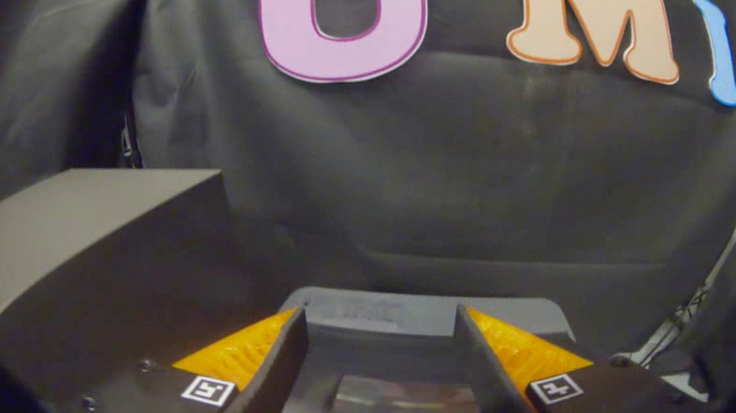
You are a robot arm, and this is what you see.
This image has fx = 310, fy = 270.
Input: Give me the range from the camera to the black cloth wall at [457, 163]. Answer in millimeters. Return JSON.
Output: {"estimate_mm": 440}
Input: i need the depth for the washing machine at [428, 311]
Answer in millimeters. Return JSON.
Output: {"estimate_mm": 375}
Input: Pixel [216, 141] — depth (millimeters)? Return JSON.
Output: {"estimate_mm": 519}
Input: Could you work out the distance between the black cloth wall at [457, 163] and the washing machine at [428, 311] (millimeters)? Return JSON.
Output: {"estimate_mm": 247}
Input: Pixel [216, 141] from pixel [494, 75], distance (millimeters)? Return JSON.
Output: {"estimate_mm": 491}
